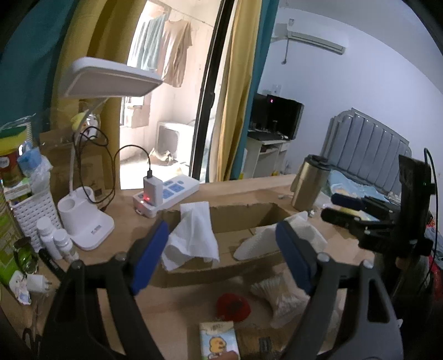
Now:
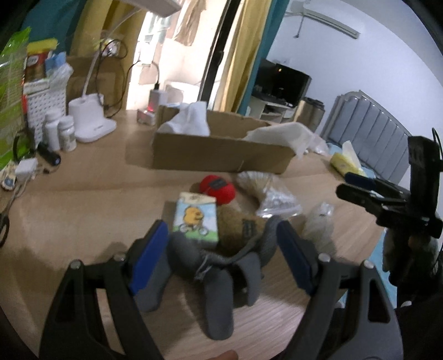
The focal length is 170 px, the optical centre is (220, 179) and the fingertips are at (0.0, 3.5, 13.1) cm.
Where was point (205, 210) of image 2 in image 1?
[227, 337]
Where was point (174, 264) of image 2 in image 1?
out of view
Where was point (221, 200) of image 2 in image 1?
[239, 320]
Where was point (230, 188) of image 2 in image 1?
[245, 306]
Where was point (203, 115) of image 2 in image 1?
[209, 225]
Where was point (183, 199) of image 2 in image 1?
[206, 331]
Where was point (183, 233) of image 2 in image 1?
out of view
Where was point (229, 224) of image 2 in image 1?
[248, 346]
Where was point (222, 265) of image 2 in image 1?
out of view
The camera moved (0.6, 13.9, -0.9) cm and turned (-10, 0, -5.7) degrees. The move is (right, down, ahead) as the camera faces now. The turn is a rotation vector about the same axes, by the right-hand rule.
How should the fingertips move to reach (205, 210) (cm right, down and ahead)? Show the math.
Match in image 1: (227, 337)
Lens distortion: too large to triangulate
Depth by eye ≈ 18.7 cm
Right of the camera = (x - centre x) · depth / focal length = (205 - 220) · 18.7 / 170 = -1.6 cm
Down from the camera = (y - centre y) · depth / focal length = (210 - 179) · 18.7 / 170 = 3.4 cm
From the fingertips = (right, down, depth) - fingertips = (-1.6, 3.4, 18.7) - (0.0, 3.5, 13.1) = (-1.6, -0.1, 5.6) cm
Is that point where the fingertips would close? no
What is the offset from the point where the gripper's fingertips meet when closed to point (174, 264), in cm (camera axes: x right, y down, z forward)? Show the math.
Match in image 1: out of view, so can't triangulate
Depth by eye ≈ 13.3 cm
Right of the camera ≈ -4.0 cm
Down from the camera ≈ 7.5 cm
From the fingertips = (right, down, depth) - fingertips = (-4.0, 7.5, 13.3) - (0.0, 3.5, 13.1) = (-4.0, 4.0, 0.2) cm
Is that point where the fingertips would close? no
